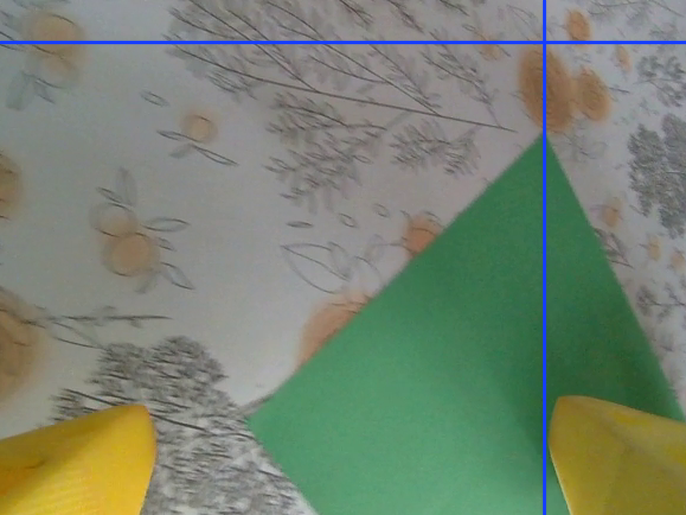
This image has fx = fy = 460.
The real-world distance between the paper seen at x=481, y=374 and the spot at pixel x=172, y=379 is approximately 12.2 centimetres.
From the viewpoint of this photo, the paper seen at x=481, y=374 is 18.9 centimetres away.
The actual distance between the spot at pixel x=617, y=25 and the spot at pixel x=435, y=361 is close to 24.9 centimetres.
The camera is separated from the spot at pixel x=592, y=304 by 23.5 centimetres.
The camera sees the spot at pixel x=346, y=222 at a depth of 16.3 centimetres.
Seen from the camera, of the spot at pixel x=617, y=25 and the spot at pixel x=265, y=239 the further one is the spot at pixel x=617, y=25.
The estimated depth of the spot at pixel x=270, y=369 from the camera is 14.3 centimetres.
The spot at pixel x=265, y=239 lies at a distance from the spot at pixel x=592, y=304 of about 17.9 centimetres.
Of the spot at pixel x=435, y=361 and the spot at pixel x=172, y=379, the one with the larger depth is the spot at pixel x=435, y=361.
